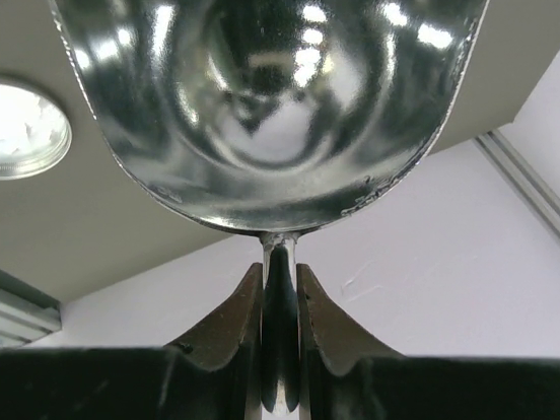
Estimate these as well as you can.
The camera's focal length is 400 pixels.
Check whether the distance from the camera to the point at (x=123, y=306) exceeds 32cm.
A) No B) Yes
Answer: B
